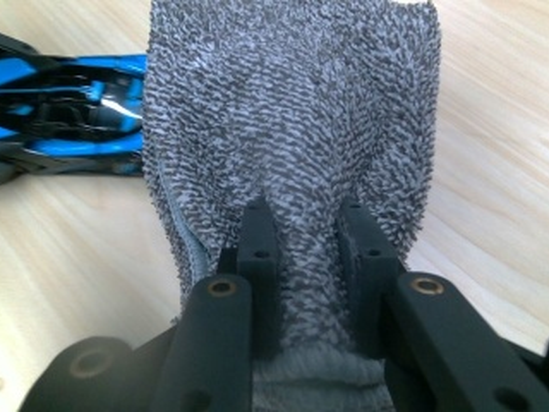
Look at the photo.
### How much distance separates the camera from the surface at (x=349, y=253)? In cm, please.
About 7.6 cm

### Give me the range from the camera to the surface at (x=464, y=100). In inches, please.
About 8.0 in

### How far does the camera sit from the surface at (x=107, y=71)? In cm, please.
About 19.8 cm

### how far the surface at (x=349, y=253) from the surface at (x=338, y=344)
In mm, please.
About 20 mm

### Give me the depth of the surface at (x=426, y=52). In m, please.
About 0.109 m

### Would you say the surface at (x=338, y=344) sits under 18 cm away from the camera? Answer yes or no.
Yes

